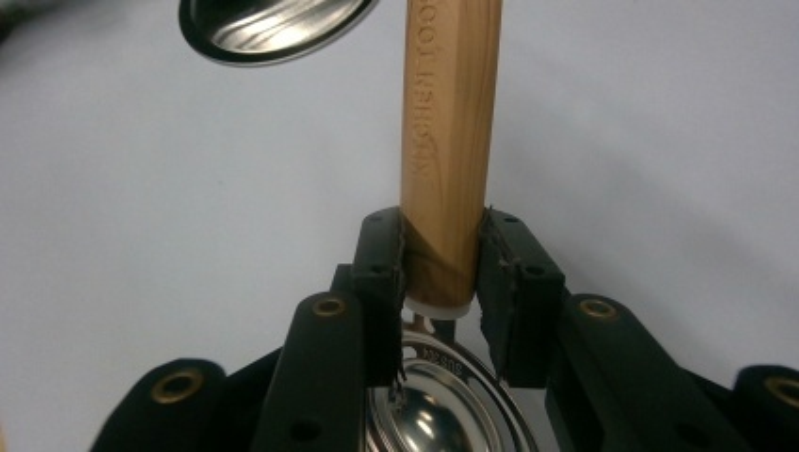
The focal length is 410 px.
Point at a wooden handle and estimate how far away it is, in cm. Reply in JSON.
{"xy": [453, 25], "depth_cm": 8.0}
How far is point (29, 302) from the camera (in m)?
0.204
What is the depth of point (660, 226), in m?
0.163
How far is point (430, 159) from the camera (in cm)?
8.9
